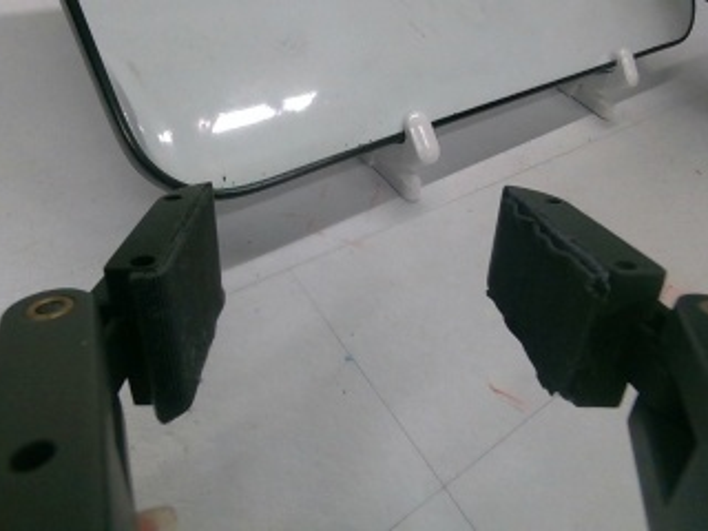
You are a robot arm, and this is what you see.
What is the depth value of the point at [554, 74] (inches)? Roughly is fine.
10 in
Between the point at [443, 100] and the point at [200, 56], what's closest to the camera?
the point at [200, 56]
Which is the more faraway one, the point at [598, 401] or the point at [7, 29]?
the point at [7, 29]
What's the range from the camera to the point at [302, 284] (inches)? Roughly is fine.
7 in
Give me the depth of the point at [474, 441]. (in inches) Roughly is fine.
6 in
